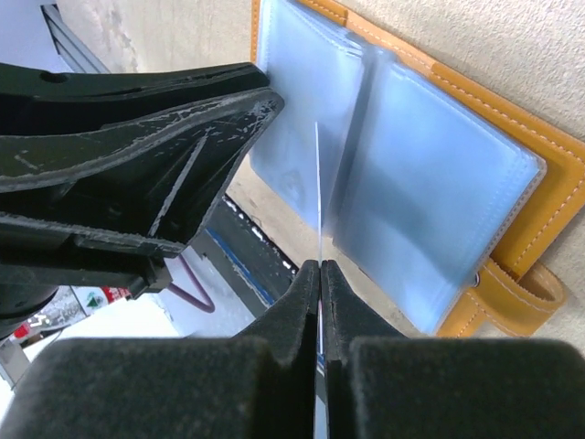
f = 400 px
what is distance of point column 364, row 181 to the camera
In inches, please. The camera is separated from point column 364, row 181 by 6.3 in.
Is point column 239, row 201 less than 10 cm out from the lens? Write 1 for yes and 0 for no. 0
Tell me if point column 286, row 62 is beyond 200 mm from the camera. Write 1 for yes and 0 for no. 0
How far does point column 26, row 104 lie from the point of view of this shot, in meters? The camera sees point column 26, row 104 at a depth of 0.141 m.
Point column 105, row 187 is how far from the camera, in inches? Measured from the camera, point column 105, row 187 is 6.0 in away.
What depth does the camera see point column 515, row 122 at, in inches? The depth of point column 515, row 122 is 4.2 in.
